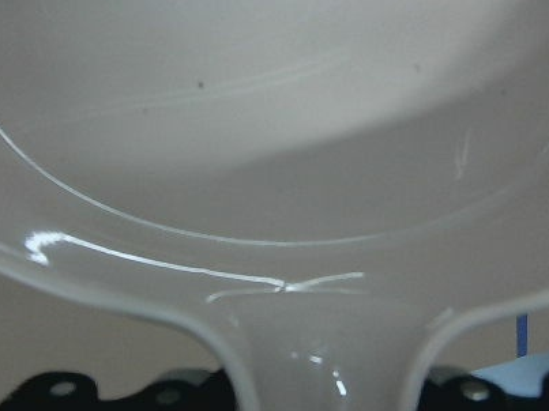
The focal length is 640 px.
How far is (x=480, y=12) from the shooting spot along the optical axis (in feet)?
0.64

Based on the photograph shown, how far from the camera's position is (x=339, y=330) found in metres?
0.13

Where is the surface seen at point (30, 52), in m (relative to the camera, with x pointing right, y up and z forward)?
(-0.071, 0.044, 0.182)

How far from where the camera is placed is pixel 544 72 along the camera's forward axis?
19.5 centimetres

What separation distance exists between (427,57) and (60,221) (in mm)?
119

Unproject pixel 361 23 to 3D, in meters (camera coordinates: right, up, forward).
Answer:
(0.027, 0.056, 0.194)

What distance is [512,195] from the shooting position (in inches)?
7.26

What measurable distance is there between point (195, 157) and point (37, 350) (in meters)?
0.31

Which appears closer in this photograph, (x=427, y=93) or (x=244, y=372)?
(x=244, y=372)

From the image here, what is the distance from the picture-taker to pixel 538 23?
0.639ft

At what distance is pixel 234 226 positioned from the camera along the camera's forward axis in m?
0.18

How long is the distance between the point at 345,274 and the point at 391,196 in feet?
0.12

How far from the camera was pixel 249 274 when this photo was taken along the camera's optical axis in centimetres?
16.2

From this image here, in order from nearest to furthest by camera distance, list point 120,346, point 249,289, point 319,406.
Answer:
1. point 319,406
2. point 249,289
3. point 120,346

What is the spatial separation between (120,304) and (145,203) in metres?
0.06

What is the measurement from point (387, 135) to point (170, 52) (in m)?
0.07

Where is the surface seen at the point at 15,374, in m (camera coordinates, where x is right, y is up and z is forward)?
(-0.184, -0.120, 0.453)

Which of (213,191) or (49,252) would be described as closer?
(49,252)

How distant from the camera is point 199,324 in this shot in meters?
0.13

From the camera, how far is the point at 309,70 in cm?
19.6

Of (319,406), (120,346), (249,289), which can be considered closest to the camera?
(319,406)

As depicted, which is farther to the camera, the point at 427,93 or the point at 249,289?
the point at 427,93

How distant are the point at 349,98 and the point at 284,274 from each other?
0.210ft
